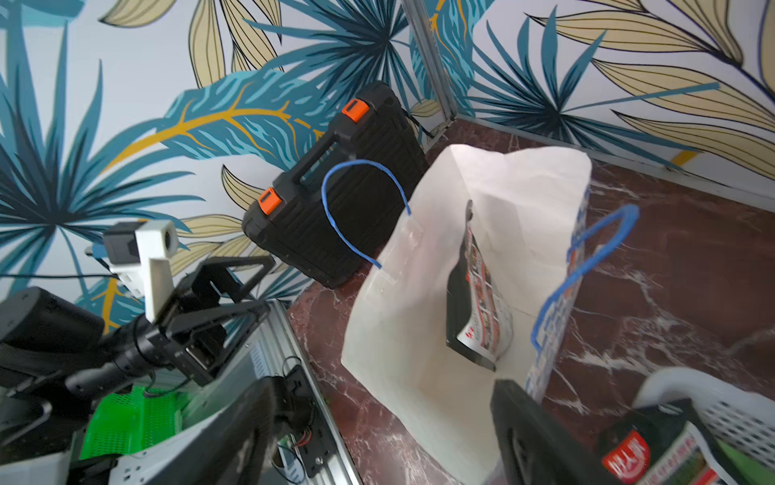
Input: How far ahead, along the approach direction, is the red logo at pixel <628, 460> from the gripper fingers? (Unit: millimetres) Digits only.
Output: 86
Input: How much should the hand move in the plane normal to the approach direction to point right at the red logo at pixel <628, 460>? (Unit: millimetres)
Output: 240 right / 210 down
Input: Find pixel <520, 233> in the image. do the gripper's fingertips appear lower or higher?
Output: lower
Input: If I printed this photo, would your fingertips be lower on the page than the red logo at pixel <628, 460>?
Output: no
